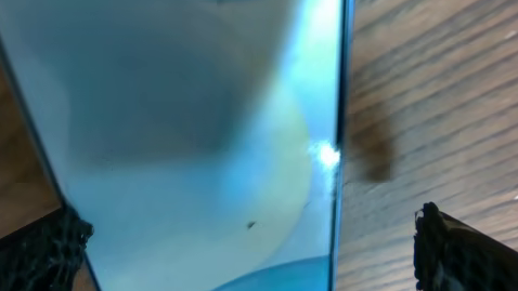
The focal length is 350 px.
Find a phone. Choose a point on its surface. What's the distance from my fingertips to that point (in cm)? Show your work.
Where the fingertips would meet: pixel (248, 225), depth ~ 9.5 cm
Phone: pixel (168, 10), depth ~ 7.0 cm
Forward = object depth - fingertip depth = 7.0 - 9.5 = -2.5 cm
Right of the fingertips ~ -1.6 cm
Down from the fingertips ~ -5.2 cm
Straight-line distance = sqrt(forward**2 + right**2 + down**2) = sqrt((-2.5)**2 + (-1.6)**2 + (-5.2)**2) = 6.0 cm
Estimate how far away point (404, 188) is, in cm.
10.9
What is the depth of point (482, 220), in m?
0.12
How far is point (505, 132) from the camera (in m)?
0.10
